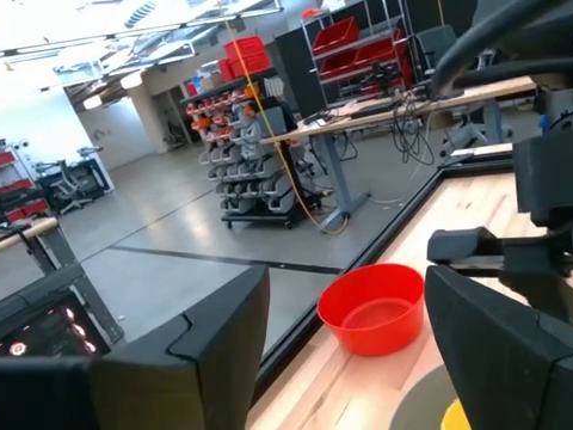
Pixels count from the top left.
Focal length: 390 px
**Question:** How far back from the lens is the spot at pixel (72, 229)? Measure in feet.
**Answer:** 17.4 ft

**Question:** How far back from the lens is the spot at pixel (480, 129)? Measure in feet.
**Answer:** 10.3 ft

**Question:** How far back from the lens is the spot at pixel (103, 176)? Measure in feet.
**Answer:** 19.4 ft

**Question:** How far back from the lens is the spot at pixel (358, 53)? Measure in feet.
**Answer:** 12.3 ft

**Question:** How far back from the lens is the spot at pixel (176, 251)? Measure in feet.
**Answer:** 12.1 ft

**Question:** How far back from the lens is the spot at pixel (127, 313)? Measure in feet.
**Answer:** 9.3 ft

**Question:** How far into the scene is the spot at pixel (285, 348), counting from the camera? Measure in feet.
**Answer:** 1.4 ft

